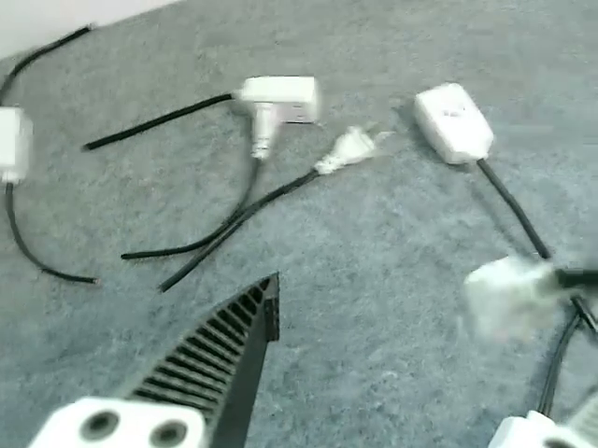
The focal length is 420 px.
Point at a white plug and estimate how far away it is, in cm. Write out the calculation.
Pixel: (453, 125)
Endpoints: (430, 90), (476, 159)
Span in pixels = sqrt((476 - 430)**2 + (159 - 90)**2) = 83 px
True span ~ 5.6 cm
Depth = focal length * true span / span in pixels = 420 * 5.6 / 83 = 28.3 cm
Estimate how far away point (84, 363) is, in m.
0.257
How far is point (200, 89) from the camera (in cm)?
33.5
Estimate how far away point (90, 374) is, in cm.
25.4
